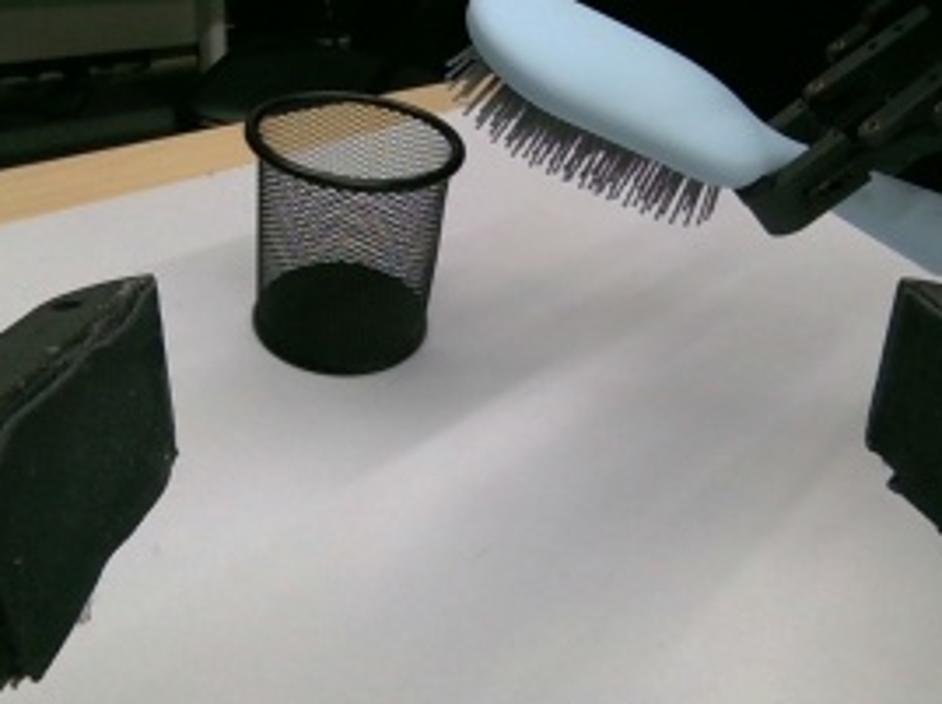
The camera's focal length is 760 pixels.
Q1. Camera distance of the cup, in cm? Answer in JSON.
A1. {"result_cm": 35.9}

Q2. wondering how long the cup is
In cm, please. Answer in JSON.
A2. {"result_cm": 12.7}

Q3. the cup how wide
In cm, please. Answer in JSON.
A3. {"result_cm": 7.3}

Q4. Distance of the light blue hairbrush from the lens, in cm? Answer in JSON.
A4. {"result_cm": 25.3}

